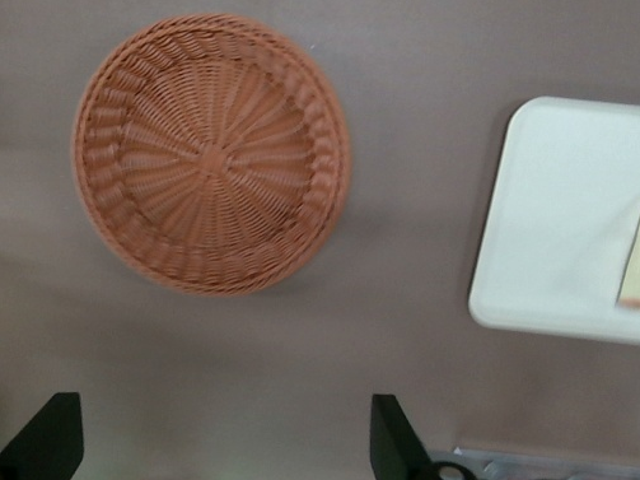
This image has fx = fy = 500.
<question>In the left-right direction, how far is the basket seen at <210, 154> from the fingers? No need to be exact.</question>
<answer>5 centimeters left</answer>
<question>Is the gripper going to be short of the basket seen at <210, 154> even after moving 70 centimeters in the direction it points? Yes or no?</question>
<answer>No</answer>
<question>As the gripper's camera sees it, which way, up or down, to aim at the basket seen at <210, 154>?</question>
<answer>Up</answer>
